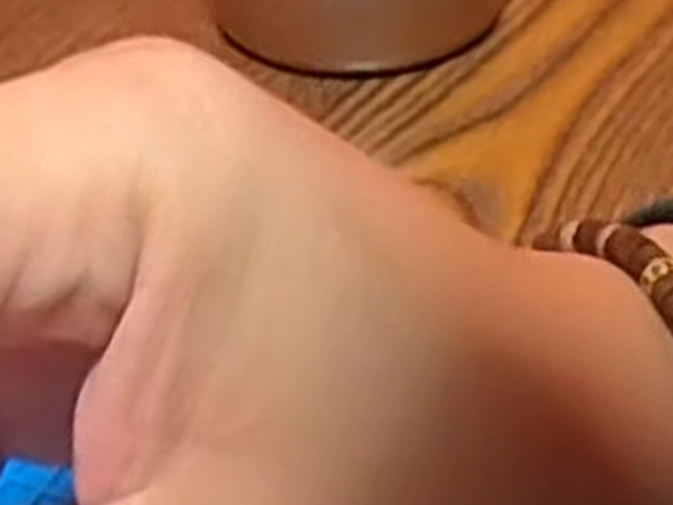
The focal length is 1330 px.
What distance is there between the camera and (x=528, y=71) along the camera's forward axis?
1.239 feet

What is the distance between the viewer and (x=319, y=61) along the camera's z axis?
38.2 cm

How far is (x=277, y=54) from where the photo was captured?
38.7cm

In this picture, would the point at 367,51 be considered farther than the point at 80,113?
Yes

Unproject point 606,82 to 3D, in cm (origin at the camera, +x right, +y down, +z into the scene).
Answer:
(7.6, -4.8, 37.4)

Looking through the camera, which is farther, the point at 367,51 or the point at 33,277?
the point at 367,51

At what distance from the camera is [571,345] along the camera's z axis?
6.45 inches

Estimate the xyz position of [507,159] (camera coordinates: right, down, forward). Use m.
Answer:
(0.044, -0.024, 0.345)

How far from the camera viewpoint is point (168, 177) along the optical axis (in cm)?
14.1

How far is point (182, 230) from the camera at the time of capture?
0.141m

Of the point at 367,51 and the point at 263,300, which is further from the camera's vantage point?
the point at 367,51

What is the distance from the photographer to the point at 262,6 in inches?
14.96

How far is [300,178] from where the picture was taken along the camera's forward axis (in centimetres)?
15.0

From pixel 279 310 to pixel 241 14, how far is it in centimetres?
25.5

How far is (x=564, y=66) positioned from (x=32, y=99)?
0.863 feet

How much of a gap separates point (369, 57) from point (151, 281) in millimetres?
244

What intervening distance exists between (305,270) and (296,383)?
12 millimetres

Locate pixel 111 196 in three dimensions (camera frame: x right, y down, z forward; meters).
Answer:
(-0.023, -0.006, 0.139)

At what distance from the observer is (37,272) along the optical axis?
5.44 inches

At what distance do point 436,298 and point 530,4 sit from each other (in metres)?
0.275

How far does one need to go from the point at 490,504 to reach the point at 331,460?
0.88 inches
